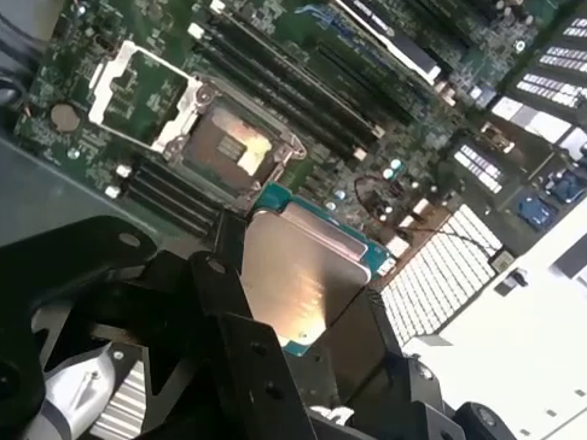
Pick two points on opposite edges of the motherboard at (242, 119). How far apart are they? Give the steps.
Real size ≈ 34.4 cm
Opposite edges: (19, 119), (471, 119)
Apparent size = 471 - 19 = 452 px
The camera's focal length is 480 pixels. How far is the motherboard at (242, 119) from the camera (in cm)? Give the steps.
Distance from the camera = focal length * real size / apparent size = 480 * 34.4 / 452 = 36.5 cm
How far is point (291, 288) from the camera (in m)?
0.150
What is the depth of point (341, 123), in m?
0.358
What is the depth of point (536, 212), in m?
0.272
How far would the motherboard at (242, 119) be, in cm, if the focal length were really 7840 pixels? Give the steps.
Distance from the camera = focal length * real size / apparent size = 7840 * 34.4 / 452 = 596.7 cm
